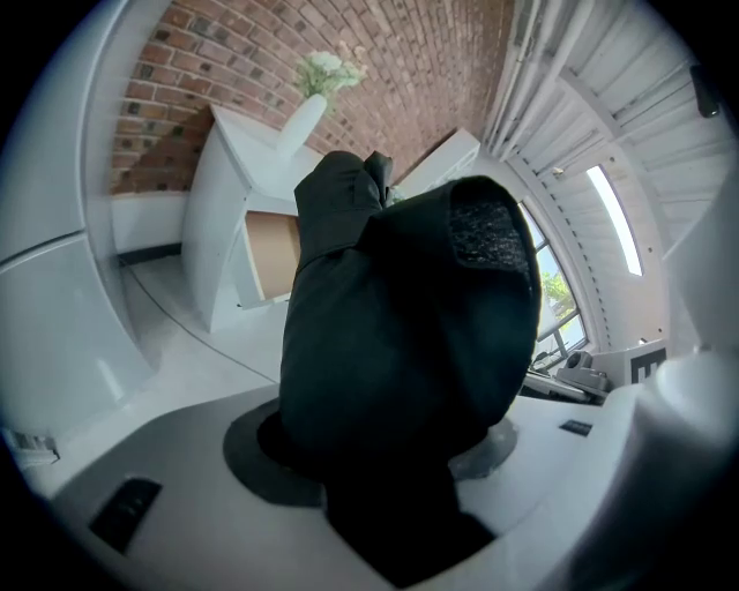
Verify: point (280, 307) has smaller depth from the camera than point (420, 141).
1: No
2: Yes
2
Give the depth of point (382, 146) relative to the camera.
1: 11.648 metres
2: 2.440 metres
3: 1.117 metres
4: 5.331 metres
3
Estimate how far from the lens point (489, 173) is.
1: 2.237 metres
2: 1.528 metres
1
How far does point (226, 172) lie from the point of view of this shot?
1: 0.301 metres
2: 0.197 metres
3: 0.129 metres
1
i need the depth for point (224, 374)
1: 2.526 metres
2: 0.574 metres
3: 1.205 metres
2
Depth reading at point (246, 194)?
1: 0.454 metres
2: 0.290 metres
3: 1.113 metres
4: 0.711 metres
2
